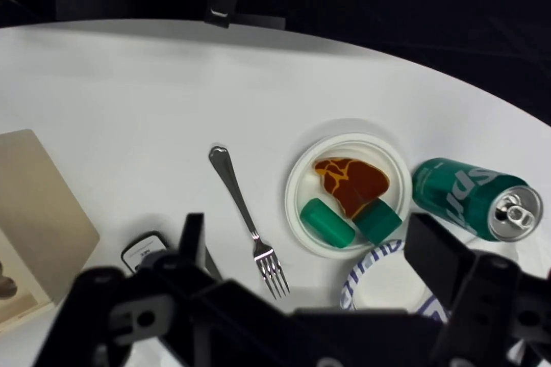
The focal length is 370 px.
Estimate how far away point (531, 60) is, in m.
1.214
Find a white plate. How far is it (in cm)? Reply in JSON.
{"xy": [294, 204], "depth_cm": 43.0}
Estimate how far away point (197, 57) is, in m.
0.391
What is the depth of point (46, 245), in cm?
31.3
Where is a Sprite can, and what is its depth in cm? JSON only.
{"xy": [460, 193], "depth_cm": 38.1}
